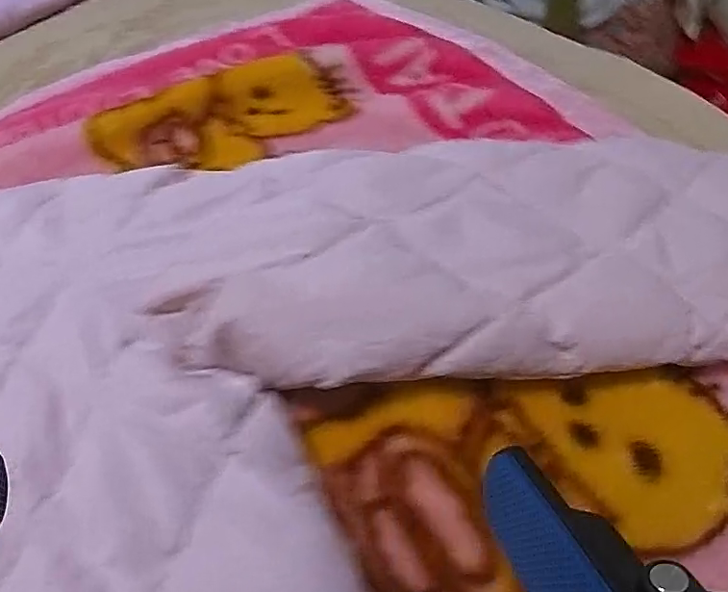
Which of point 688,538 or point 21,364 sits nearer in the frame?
point 688,538

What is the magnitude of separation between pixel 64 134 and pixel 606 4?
3.996ft

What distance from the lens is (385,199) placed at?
0.298 meters

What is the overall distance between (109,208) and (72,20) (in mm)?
769

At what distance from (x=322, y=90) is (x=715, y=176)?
1.027ft

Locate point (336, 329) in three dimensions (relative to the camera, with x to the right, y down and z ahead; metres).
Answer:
(-0.011, 0.014, 0.240)

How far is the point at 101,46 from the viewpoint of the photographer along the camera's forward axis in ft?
2.400

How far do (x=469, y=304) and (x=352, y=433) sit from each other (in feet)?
0.239

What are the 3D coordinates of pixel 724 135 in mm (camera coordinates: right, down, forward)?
(289, -120, 389)

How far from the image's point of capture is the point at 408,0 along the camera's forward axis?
2.091 feet

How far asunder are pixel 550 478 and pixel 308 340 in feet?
0.368

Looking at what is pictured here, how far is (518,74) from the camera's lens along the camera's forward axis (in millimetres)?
450

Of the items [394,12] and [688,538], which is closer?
[688,538]

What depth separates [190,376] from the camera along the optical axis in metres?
0.247

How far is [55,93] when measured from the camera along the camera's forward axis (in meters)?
0.575

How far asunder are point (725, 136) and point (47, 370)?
48.5 cm

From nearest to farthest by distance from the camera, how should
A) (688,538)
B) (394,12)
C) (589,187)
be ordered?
(688,538), (589,187), (394,12)

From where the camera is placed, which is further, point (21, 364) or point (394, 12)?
point (394, 12)

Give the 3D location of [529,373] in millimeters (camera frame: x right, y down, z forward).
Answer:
(69, 32, 237)

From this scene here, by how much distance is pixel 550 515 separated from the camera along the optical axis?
0.286 feet

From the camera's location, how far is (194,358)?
0.255 metres

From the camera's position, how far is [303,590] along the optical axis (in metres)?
0.174

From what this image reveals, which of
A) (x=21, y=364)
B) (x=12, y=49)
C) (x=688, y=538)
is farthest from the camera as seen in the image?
(x=12, y=49)
